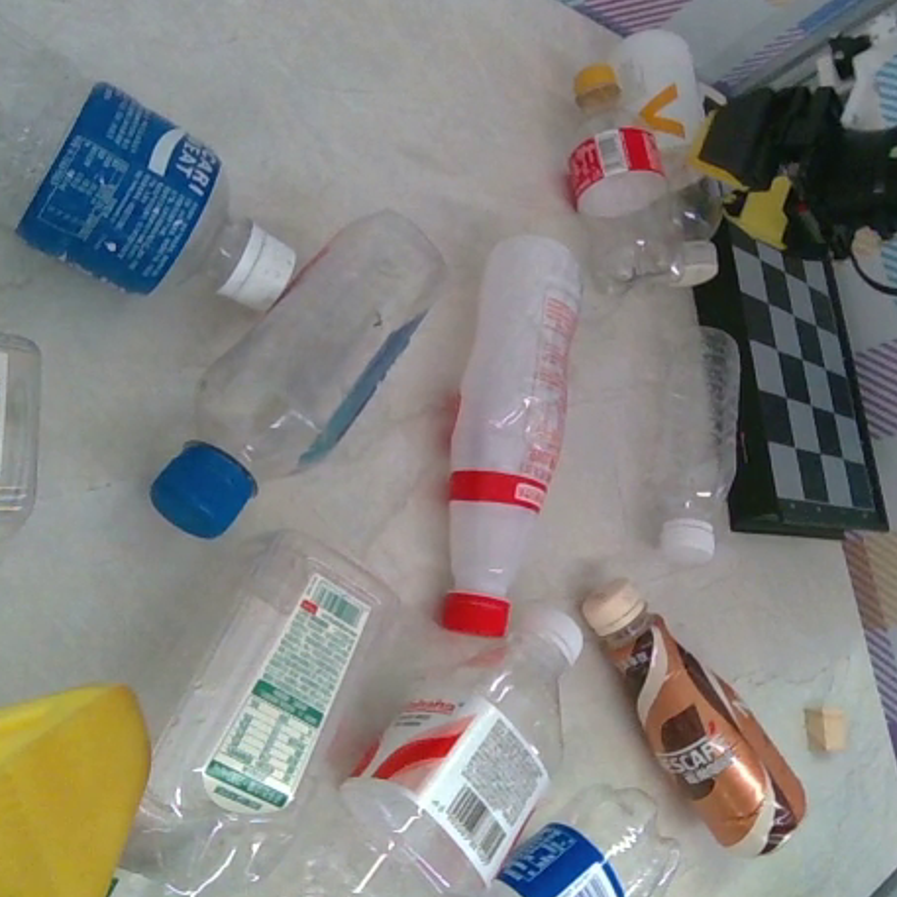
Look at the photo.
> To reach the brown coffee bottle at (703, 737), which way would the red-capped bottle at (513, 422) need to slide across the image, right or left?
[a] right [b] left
[a] right
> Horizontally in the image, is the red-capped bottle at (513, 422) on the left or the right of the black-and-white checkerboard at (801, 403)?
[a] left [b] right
[a] left
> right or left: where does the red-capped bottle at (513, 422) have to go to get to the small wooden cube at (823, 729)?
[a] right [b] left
[a] right
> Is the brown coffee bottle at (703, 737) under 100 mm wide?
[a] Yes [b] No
[a] Yes
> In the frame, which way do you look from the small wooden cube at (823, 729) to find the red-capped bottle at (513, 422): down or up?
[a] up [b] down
[a] up
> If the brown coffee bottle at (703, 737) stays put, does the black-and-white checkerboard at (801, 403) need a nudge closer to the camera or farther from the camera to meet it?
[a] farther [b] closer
[b] closer
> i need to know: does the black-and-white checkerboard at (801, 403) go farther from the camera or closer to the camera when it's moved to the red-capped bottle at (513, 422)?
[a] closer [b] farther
[a] closer
